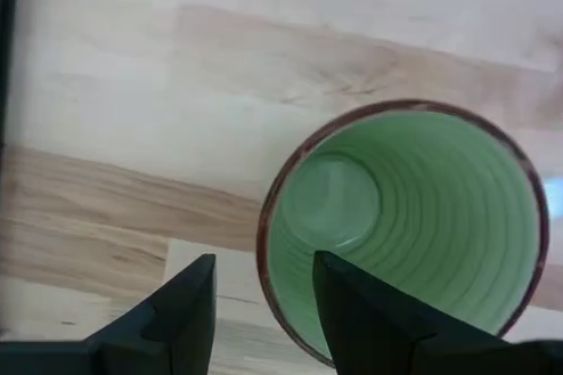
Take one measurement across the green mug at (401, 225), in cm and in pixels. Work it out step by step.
Actual span ≈ 8.8 cm
Edge pixels: (256, 252), (544, 200)
Span in pixels = √((544 - 256)² + (252 - 200)²) = 293 px
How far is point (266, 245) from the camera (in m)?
0.115
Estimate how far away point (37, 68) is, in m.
0.210
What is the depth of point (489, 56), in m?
0.202
